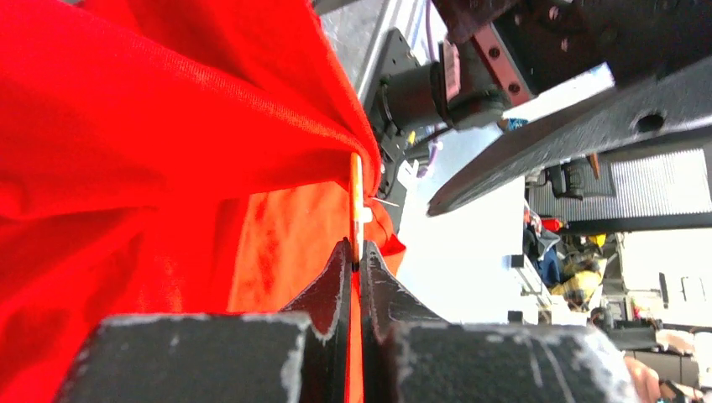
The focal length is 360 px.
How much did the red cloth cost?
I can't tell the red cloth's price from a photo.
Along the viewing direction, how far away is the spot at x=525, y=130? [millimeters] Format: JSON
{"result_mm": 144}
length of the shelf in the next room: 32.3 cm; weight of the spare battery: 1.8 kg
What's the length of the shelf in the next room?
The shelf in the next room is 32.3 cm long.
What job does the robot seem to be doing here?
Handling a piece of cloth, perhaps folding it
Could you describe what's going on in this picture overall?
A dark gripper at the bottom of the view is pinching the edge of a bright red cloth over a pale surface. Other black mechanical parts, possibly belonging to another robot arm, reach in from the upper right. The background on the right is cluttered, with a pile of colorful items and part of a person's hand or arm near the lower corner.
